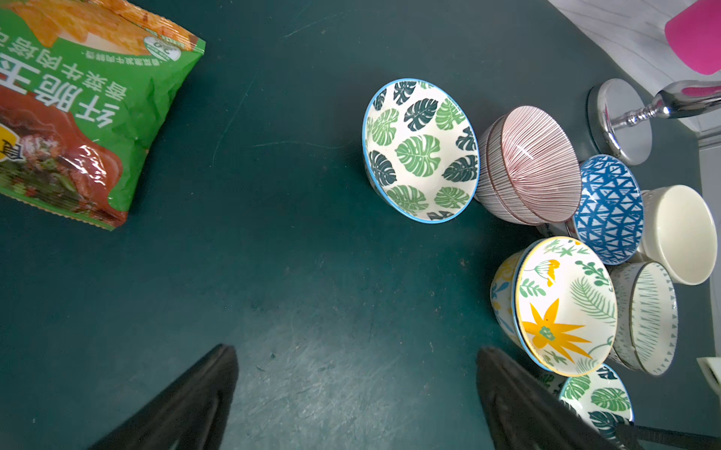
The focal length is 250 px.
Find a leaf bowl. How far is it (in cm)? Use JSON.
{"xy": [419, 136], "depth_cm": 26.5}
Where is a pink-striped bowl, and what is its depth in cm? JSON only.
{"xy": [531, 161], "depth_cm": 29.2}
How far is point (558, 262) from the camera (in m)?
0.28
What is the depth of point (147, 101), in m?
0.17
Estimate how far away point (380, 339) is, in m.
0.24
